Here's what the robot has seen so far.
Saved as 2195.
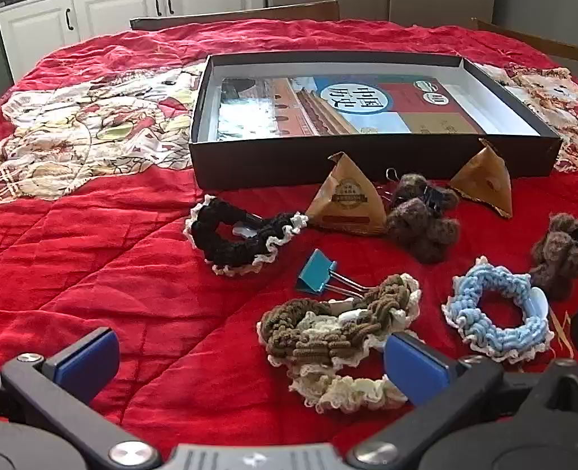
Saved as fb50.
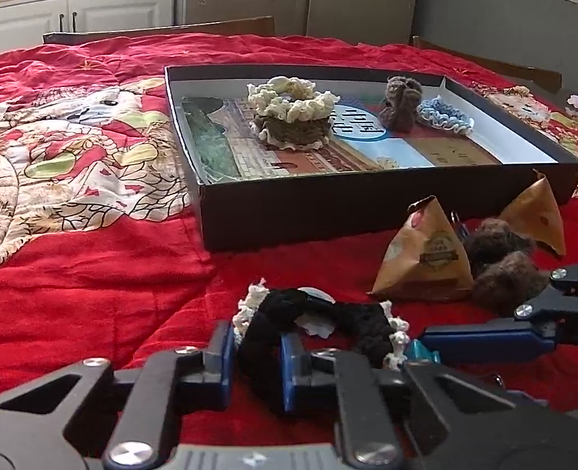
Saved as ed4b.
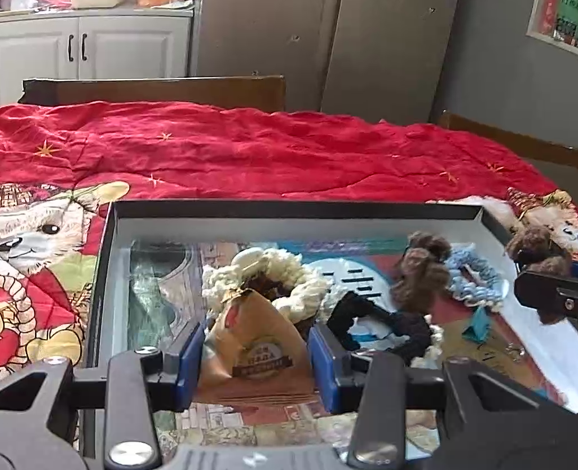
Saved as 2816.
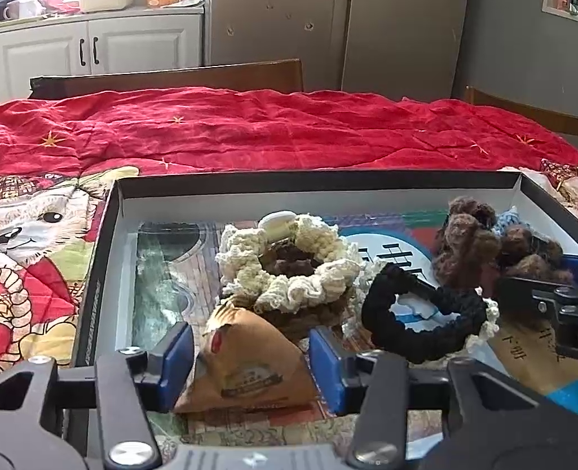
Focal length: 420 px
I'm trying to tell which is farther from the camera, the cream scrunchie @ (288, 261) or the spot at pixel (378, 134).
The spot at pixel (378, 134), by depth.
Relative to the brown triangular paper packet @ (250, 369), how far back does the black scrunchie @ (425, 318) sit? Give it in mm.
68 millimeters more distance.
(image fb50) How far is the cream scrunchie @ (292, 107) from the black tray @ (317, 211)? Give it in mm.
I'd say 111 millimeters.
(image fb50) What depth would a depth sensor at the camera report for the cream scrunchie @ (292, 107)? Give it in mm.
Somewhere near 297 millimeters.
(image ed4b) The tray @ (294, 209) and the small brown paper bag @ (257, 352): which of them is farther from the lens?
The tray is further.
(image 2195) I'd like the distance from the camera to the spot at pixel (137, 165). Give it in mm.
It's 342 millimeters away.
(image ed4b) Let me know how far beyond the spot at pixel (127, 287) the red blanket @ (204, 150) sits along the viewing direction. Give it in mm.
Approximately 183 millimeters.
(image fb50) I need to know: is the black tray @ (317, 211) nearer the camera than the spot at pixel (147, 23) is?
Yes
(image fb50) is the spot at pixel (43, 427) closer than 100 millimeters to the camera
Yes
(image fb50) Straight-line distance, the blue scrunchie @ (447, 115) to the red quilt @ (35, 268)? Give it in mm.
364 millimeters or so.
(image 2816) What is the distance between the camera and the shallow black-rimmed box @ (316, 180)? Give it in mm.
Somewhere near 275 millimeters.
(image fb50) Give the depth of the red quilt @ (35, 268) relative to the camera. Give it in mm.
186 millimeters.
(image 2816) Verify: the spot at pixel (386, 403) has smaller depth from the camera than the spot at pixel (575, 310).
Yes
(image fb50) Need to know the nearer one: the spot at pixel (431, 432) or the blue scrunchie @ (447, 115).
The spot at pixel (431, 432), by the look of it.
